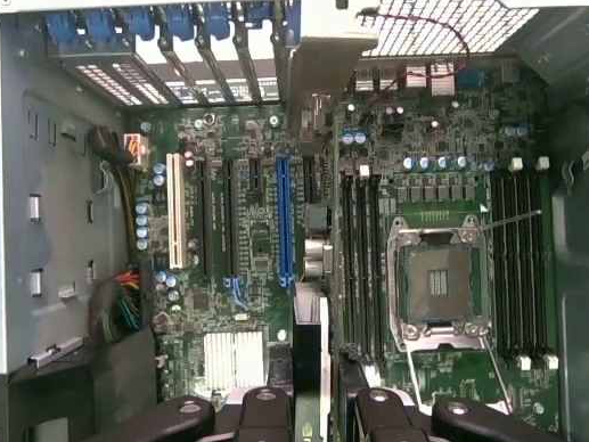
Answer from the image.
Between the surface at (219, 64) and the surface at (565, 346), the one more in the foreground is the surface at (219, 64).
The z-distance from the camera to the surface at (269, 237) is 346 mm.
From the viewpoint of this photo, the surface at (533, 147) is 345 mm away.
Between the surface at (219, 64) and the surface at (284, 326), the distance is 194 mm.
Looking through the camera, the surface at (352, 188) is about 344 mm away.
